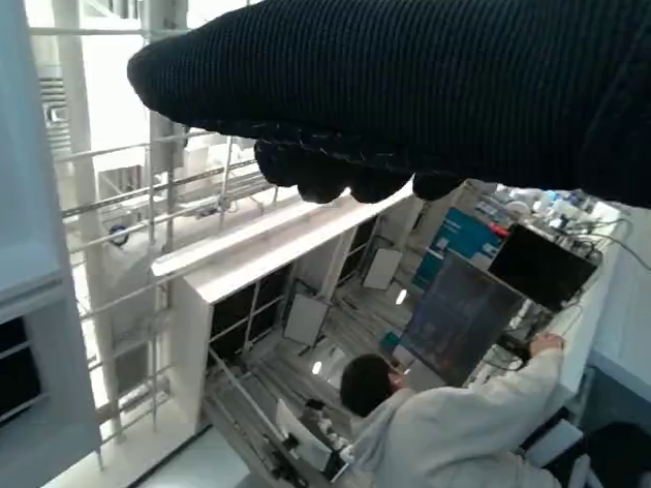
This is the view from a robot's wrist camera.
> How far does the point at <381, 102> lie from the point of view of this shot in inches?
~2.5 inches
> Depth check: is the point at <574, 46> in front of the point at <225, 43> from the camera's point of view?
yes
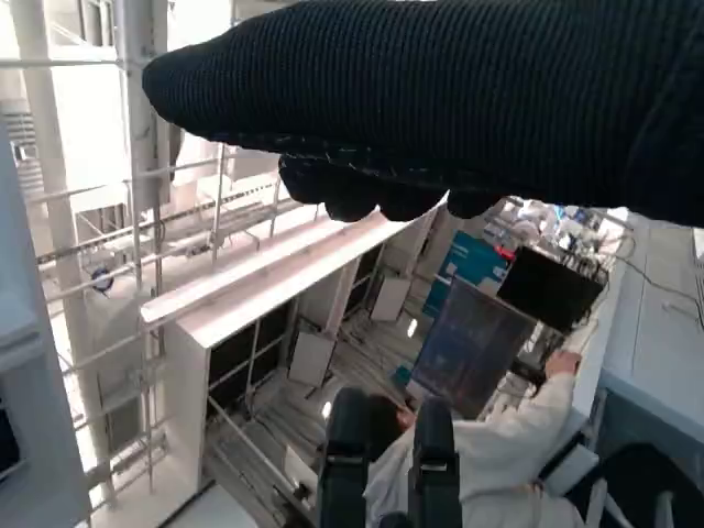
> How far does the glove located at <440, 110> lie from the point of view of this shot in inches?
~2.4 inches
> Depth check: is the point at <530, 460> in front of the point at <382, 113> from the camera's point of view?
no
